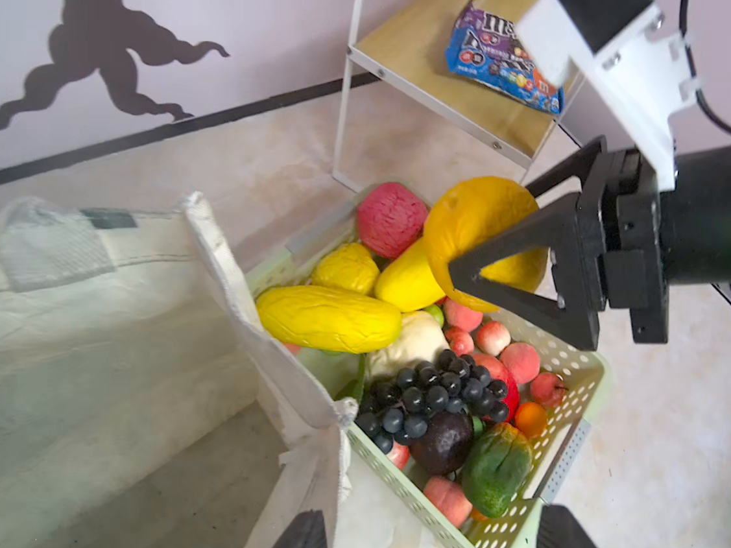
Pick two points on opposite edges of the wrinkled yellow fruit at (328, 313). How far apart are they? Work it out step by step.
True size: about 4.9 cm
Opposite edges: (323, 349), (333, 289)
Size in pixels = sqrt((333 - 323)^2 + (349 - 289)^2) = 61 px
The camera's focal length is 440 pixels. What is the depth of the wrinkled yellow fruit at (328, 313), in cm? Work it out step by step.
Depth = focal length * true size / size in pixels = 440 * 4.9 / 61 = 35.3 cm
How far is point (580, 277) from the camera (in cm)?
18.2
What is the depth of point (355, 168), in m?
0.56
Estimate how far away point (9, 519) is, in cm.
27.2
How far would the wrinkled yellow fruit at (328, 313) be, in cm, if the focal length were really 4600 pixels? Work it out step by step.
Depth = focal length * true size / size in pixels = 4600 * 4.9 / 61 = 369.5 cm
